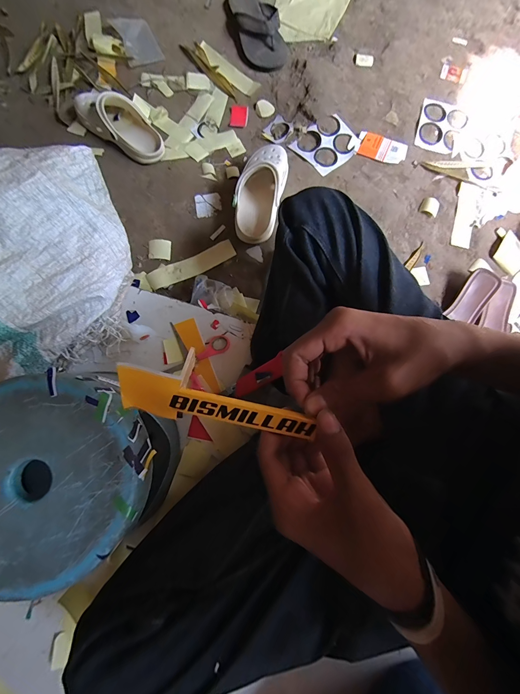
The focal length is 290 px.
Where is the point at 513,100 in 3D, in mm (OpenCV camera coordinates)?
(642, -626, 733)

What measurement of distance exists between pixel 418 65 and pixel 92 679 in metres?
1.262

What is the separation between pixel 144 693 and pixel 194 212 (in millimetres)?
754

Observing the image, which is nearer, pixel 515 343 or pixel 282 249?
pixel 515 343

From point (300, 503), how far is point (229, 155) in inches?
31.93

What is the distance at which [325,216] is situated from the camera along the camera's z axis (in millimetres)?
416

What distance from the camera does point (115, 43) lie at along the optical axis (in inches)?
29.99

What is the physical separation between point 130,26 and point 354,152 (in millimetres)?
684

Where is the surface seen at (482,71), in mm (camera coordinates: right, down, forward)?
(569, -705, 739)

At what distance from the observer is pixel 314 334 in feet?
0.729

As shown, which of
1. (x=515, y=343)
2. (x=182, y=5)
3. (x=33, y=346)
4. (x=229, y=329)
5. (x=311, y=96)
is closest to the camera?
(x=515, y=343)

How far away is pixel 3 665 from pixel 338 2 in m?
1.562

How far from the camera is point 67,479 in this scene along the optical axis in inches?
12.31

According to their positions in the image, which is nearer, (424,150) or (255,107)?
(424,150)

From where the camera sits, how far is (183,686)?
0.282 meters

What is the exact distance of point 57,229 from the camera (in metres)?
0.404

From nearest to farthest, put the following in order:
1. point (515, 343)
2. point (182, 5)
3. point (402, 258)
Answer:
1. point (515, 343)
2. point (402, 258)
3. point (182, 5)

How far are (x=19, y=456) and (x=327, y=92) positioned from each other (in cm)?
95.0

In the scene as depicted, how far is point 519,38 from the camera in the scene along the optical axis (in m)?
0.760

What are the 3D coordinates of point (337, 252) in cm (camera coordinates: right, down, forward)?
(11.1, -13.5, 41.4)

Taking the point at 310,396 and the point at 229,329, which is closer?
the point at 310,396

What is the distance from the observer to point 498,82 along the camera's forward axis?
29.11 inches

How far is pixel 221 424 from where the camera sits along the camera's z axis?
0.487m
